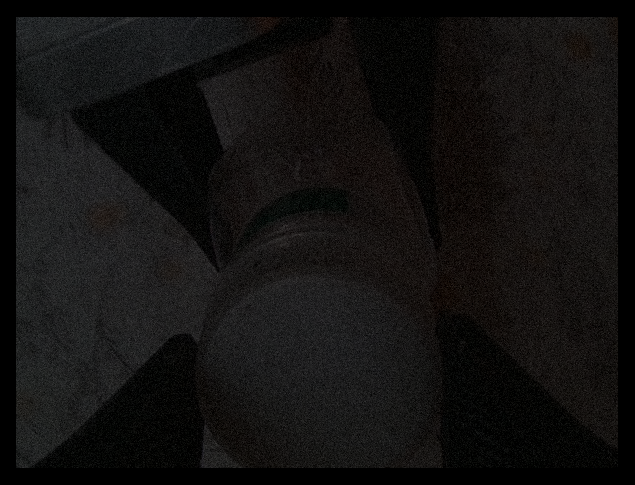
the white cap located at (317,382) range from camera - 3.4 inches.
